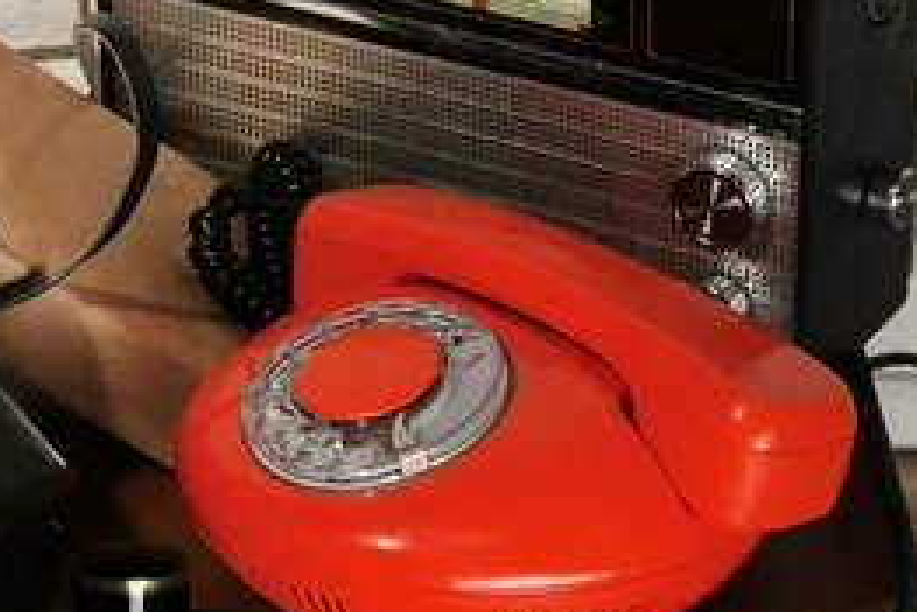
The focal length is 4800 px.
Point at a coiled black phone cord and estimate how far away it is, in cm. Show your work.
Location: (260, 229)
Edges: (229, 312), (288, 141)
Apparent span = √((288 − 229)² + (312 − 141)²) = 181 px
Actual span ≈ 6.1 cm
Depth = focal length × actual span ÷ apparent span = 4800 × 6.1 ÷ 181 = 161.8 cm
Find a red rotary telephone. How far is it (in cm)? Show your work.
Location: (502, 438)
Edges: (180, 431), (852, 445)
Apparent span = √((852 − 180)² + (445 − 431)²) = 672 px
Actual span ≈ 20.3 cm
Depth = focal length × actual span ÷ apparent span = 4800 × 20.3 ÷ 672 = 145.0 cm
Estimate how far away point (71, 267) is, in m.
1.559
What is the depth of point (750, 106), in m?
1.546
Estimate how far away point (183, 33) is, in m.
1.659
